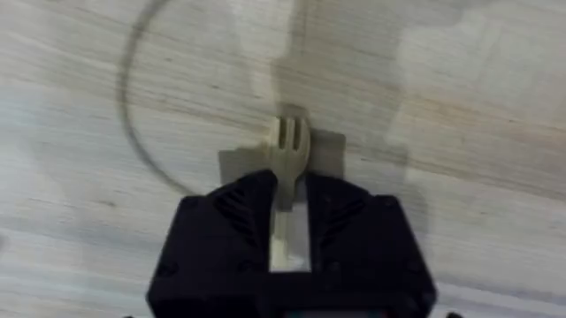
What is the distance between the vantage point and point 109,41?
6.74 inches

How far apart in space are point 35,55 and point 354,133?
0.182m

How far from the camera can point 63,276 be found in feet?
0.810

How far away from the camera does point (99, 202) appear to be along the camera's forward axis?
0.712 ft

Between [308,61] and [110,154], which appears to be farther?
[110,154]

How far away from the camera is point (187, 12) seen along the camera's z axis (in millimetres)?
165

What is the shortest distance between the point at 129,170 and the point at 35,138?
57mm

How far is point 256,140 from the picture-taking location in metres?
0.196

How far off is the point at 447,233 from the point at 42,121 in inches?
10.65

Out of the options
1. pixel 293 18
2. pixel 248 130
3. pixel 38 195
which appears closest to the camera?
pixel 293 18

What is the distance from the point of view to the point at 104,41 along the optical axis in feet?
0.562

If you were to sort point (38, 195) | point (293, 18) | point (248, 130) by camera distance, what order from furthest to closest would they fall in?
point (38, 195) → point (248, 130) → point (293, 18)

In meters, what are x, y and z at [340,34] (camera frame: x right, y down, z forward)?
(0.028, -0.063, 0.169)

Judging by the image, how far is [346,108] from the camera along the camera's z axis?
0.613 ft

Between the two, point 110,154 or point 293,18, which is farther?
point 110,154

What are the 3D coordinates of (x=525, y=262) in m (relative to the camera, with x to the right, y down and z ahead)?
(0.176, 0.080, 0.238)

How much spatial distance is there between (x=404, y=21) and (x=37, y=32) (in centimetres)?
19.1

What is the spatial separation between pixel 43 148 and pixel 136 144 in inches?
2.29

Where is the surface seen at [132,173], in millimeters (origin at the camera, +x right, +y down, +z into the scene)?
(-99, 12, 207)

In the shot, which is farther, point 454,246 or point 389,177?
point 454,246

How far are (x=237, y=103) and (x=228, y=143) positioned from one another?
26mm

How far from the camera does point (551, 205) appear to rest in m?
0.216

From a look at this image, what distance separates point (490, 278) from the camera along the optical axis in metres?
0.245
